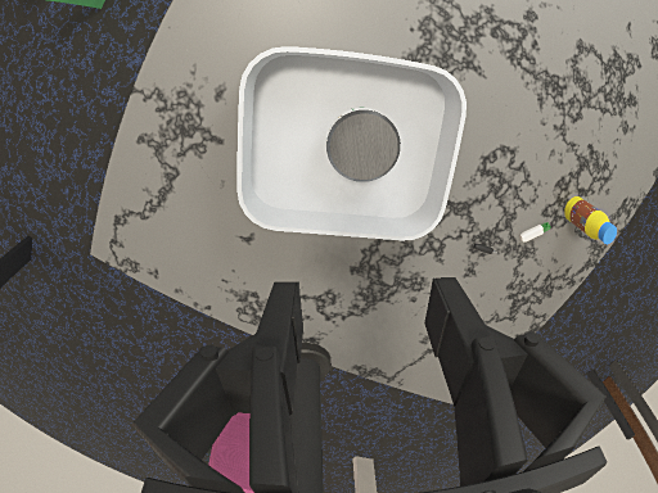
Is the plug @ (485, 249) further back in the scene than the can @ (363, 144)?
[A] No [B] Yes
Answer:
[B] Yes
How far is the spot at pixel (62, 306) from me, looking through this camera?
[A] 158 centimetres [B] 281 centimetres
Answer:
[A] 158 centimetres
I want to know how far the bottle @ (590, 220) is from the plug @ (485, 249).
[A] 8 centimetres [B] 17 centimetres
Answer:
[B] 17 centimetres
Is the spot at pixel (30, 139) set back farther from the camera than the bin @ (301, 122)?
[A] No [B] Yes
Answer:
[B] Yes
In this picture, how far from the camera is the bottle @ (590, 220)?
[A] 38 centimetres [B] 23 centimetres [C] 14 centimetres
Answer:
[A] 38 centimetres
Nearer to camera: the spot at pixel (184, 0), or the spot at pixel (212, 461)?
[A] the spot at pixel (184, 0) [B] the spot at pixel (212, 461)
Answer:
[A] the spot at pixel (184, 0)
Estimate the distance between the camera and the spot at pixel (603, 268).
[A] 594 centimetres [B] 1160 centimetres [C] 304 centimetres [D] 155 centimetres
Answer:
[D] 155 centimetres
